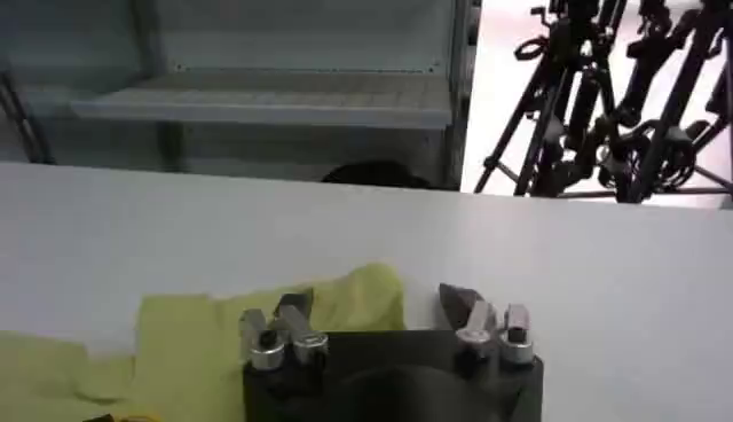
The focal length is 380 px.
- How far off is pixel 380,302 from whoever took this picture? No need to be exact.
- about 21 centimetres
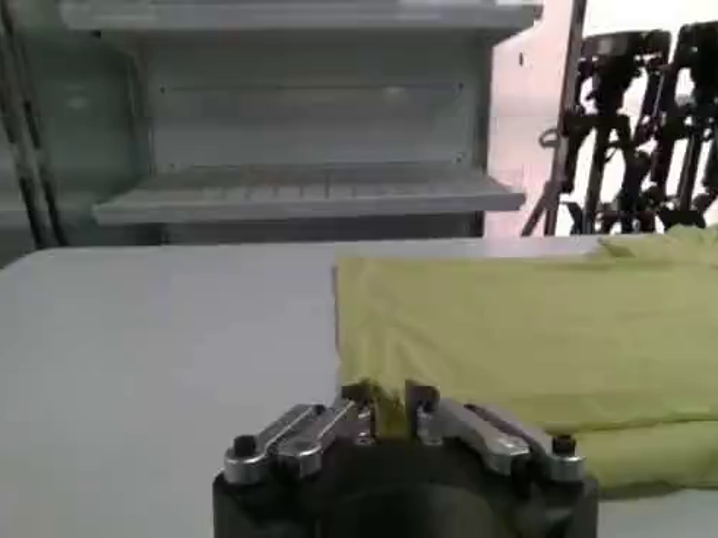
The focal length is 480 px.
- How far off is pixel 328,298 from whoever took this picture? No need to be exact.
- about 41 centimetres
